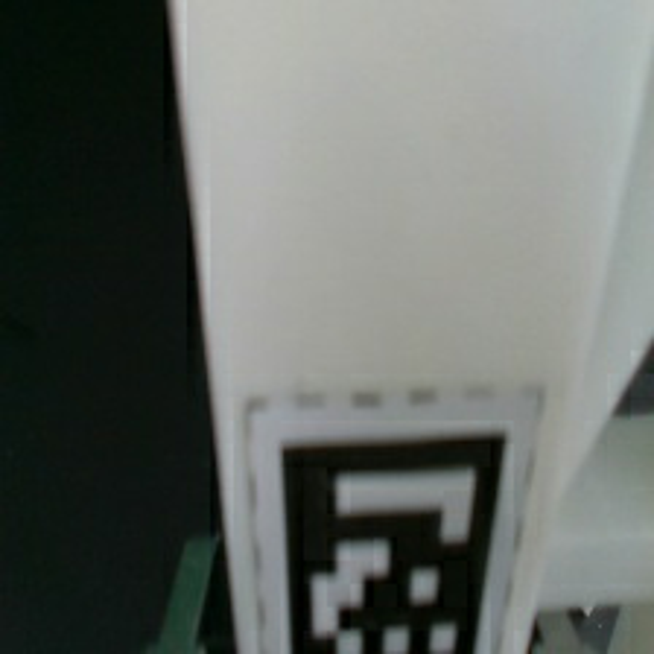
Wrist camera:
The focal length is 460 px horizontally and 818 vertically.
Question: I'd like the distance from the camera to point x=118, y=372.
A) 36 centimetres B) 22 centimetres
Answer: B

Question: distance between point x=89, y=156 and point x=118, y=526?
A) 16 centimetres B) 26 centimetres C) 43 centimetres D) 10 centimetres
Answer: A

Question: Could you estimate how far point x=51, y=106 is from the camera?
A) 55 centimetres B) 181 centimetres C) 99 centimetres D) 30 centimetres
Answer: D

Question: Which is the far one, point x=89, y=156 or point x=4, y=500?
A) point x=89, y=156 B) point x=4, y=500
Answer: A

